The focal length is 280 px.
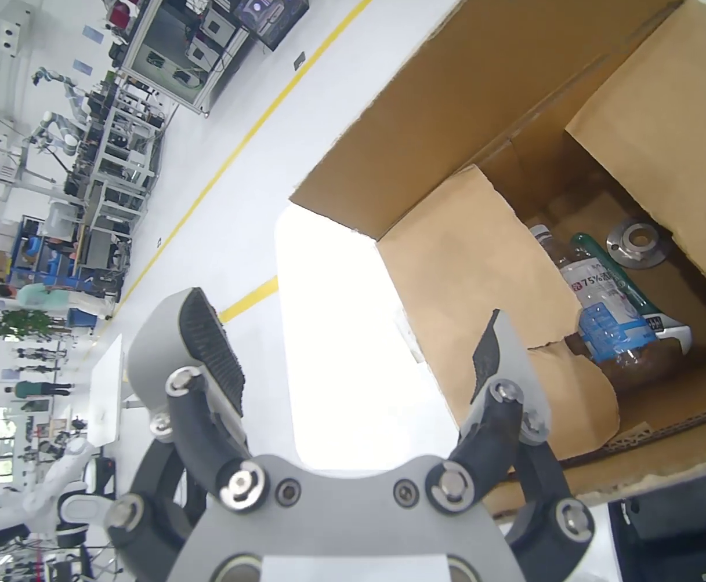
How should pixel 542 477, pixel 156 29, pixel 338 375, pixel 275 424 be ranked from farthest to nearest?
1. pixel 156 29
2. pixel 275 424
3. pixel 338 375
4. pixel 542 477

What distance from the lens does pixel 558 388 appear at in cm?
18.3

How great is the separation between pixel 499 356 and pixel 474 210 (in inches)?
7.02

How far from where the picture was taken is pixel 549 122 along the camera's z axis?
8.83 inches

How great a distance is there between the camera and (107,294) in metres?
4.639

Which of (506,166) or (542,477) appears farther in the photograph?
(506,166)

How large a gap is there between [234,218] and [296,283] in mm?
1907

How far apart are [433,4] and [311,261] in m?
1.614

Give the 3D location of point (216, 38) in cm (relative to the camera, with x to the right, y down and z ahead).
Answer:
(-129.5, -239.1, 249.7)

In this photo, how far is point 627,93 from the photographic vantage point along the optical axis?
0.191 meters

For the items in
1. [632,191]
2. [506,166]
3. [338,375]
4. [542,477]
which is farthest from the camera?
[338,375]

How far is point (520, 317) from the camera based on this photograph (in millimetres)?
202

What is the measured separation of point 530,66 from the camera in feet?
0.594

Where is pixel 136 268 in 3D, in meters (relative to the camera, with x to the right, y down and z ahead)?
(-3.185, -0.332, 3.952)

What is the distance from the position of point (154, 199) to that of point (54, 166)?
211.0 cm

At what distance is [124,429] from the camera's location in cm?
322.2

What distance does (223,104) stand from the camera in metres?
2.837

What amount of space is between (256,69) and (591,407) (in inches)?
128.86

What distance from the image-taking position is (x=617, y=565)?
0.393m

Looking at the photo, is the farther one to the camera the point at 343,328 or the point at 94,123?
the point at 94,123

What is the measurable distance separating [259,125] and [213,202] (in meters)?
0.810

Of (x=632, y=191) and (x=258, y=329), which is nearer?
(x=632, y=191)

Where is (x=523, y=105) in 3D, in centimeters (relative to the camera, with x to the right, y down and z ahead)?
(13.0, -14.2, 20.7)
